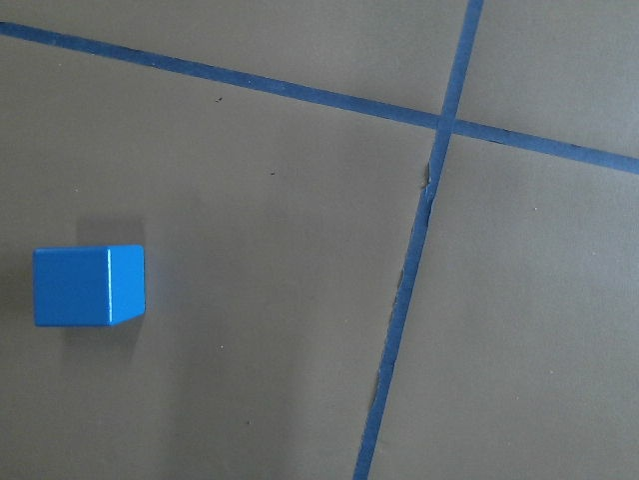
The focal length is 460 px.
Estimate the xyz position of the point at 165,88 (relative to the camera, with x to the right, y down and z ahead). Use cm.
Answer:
(-11.1, -10.7, 33.1)

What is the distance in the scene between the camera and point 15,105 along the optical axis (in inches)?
13.26

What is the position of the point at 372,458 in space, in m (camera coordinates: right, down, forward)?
(0.037, 0.154, 0.324)

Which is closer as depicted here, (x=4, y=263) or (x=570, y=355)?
(x=570, y=355)

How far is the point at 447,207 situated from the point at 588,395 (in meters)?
0.160

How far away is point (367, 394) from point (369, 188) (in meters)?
0.144

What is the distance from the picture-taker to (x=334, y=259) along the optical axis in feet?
1.063

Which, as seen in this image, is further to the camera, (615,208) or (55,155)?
(55,155)

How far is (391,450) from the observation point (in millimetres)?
323

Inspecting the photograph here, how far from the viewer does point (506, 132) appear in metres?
0.316

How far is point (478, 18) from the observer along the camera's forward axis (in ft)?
1.042

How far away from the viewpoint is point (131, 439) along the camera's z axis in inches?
13.12

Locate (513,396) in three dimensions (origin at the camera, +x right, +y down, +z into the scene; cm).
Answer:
(13.3, 10.9, 31.8)

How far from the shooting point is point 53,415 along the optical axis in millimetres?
337

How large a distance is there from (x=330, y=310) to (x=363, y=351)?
0.120 feet

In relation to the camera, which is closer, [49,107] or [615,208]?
[615,208]

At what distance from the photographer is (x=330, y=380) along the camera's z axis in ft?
1.066

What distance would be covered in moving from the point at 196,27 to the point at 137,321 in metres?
0.215

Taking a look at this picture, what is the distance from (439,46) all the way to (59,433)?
0.388 m

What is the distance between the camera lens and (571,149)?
1.031 feet

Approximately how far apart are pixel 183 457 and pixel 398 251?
21.3 cm
